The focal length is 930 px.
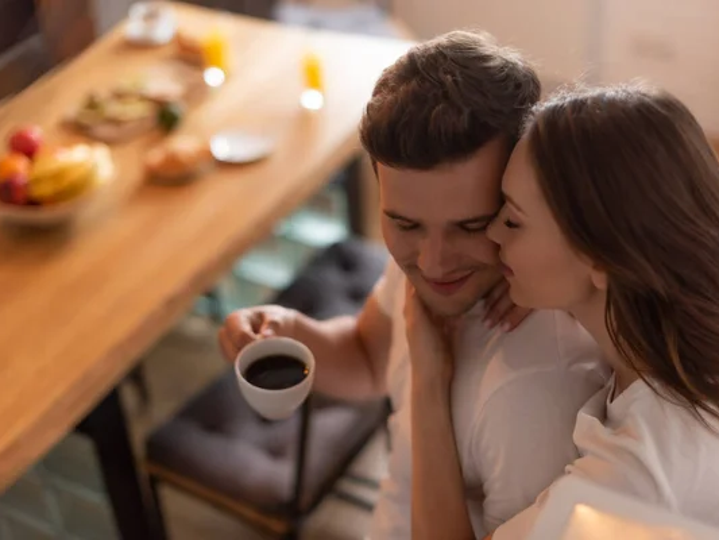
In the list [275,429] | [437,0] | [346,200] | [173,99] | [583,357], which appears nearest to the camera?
[583,357]

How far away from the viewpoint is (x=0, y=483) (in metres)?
1.37

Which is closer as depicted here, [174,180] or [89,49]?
[174,180]

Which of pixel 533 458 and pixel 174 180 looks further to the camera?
pixel 174 180

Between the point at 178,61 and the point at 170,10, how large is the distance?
31 centimetres

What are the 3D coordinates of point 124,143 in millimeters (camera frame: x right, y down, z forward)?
(-516, -277, 2063)

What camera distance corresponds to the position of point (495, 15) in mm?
3608

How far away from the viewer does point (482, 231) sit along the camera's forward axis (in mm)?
1082

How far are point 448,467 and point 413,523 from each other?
95mm

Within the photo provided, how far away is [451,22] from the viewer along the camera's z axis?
371 centimetres

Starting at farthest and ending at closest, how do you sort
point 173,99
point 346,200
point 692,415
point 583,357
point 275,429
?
point 346,200 > point 173,99 > point 275,429 > point 583,357 > point 692,415

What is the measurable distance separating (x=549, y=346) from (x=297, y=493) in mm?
694

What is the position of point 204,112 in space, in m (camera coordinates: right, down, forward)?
(-0.36, -0.36, 2.15)

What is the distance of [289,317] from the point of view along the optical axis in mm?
1463

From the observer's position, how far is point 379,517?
1.31 m

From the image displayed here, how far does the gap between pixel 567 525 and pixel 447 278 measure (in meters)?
0.44

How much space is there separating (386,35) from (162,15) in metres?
0.94

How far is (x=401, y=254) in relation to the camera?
1.15 meters

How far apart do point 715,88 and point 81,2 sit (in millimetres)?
2185

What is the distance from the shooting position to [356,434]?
5.72 feet

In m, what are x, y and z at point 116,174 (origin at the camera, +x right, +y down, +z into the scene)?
(-0.51, -0.20, 1.97)

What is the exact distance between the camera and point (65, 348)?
1.55 metres

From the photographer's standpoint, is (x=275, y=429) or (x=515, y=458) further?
(x=275, y=429)
